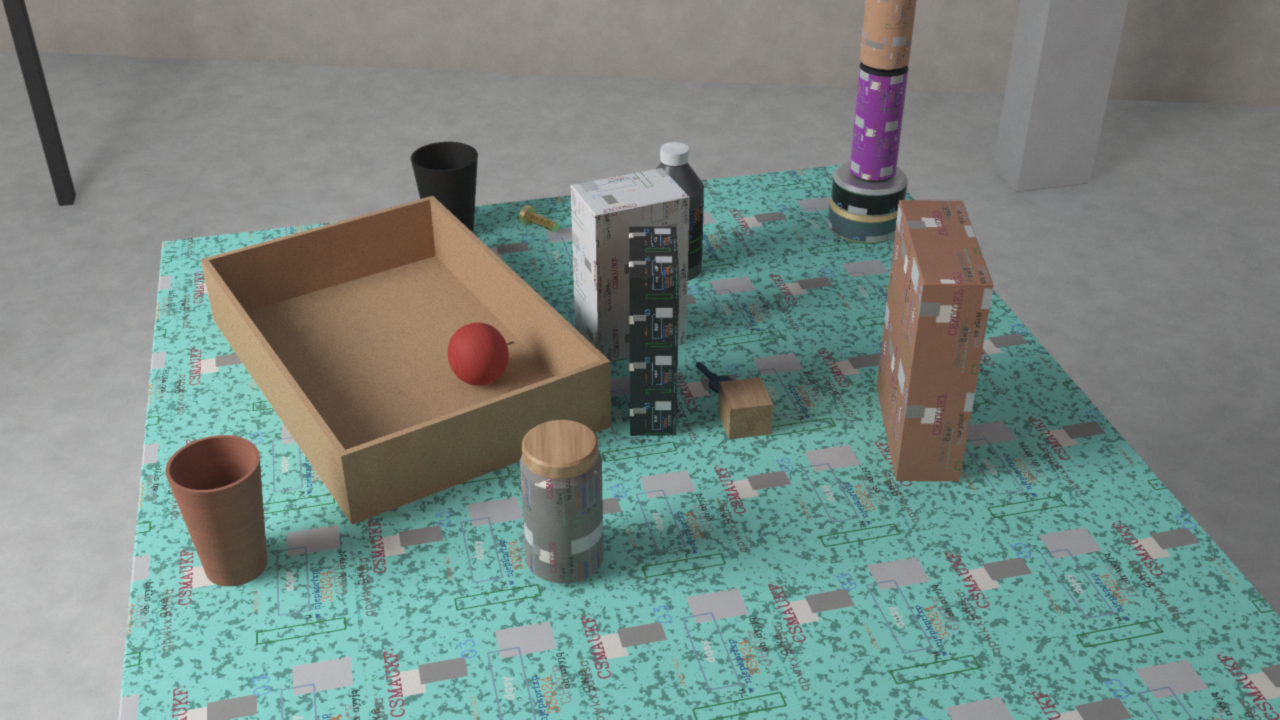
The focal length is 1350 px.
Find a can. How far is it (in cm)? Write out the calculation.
Pixel: (877, 124)
Edges: (872, 182), (883, 72)
Size in pixels = √((883 - 872)² + (182 - 72)²) = 111 px
Actual size ≈ 12.8 cm
Depth = focal length × actual size / size in pixels = 1350 × 12.8 / 111 = 155.7 cm
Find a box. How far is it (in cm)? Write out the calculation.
Pixel: (932, 339)
Edges: (917, 480), (951, 200)
Size in pixels = √((951 - 917)² + (480 - 200)²) = 282 px
Actual size ≈ 25.0 cm
Depth = focal length × actual size / size in pixels = 1350 × 25.0 / 282 = 119.7 cm
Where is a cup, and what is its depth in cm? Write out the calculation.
Pixel: (448, 177)
Edges: (417, 184), (475, 188)
Size in pixels = √((475 - 417)² + (188 - 184)²) = 58 px
Actual size ≈ 6.5 cm
Depth = focal length × actual size / size in pixels = 1350 × 6.5 / 58 = 151.3 cm
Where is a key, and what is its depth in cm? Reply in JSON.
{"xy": [712, 377], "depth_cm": 133.4}
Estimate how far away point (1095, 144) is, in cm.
319.9
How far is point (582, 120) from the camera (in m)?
3.560
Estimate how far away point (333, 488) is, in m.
1.178
